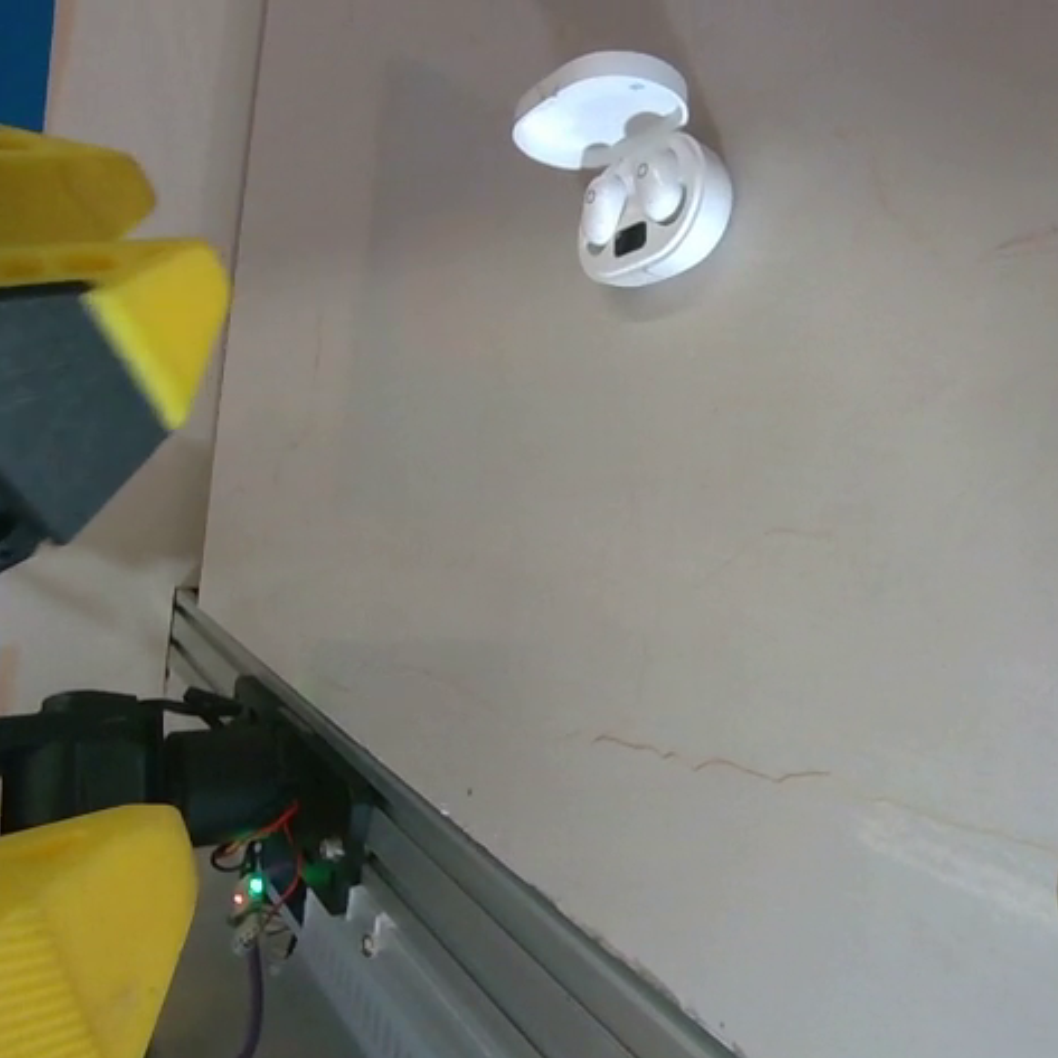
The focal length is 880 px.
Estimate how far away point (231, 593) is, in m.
0.629
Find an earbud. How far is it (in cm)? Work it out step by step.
Position in the image: (656, 177)
Opposite edges: (653, 154), (666, 222)
Span in the image = √((666 − 653)² + (222 − 154)²) = 69 px
True span ≈ 2.0 cm
Depth = focal length × true span / span in the image = 880 × 2.0 / 69 = 25.5 cm
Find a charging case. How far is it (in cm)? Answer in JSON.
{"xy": [607, 110], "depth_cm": 25.9}
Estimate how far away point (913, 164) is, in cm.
21.5
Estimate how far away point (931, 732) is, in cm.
20.1
